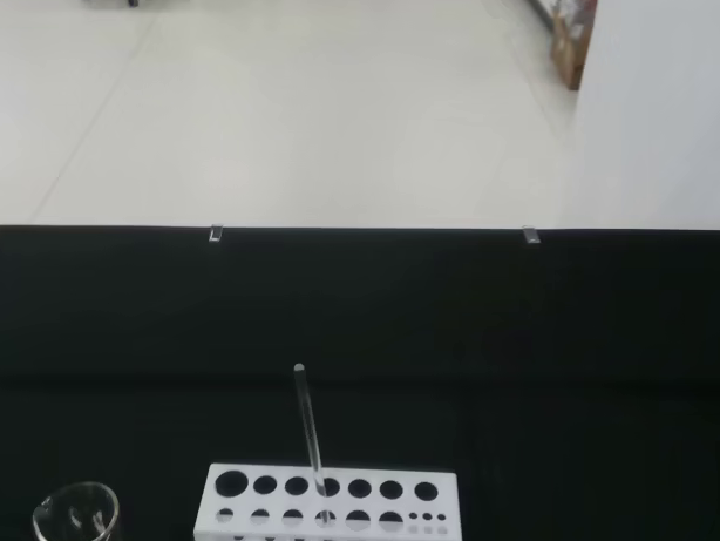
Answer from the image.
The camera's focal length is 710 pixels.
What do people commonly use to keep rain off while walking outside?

An umbrella

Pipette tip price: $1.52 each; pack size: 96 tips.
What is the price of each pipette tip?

Each pipette tip costs $1.52.

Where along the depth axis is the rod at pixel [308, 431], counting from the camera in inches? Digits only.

23.3

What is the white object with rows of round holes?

A test tube rack

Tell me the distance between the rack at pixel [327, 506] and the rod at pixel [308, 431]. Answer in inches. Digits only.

3.3

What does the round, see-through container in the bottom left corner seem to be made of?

Clear glass or clear plastic

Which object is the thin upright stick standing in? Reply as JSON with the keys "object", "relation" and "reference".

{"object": "thin clear rod", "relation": "in", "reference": "white rack"}

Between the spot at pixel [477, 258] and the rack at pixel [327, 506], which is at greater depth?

spot at pixel [477, 258]

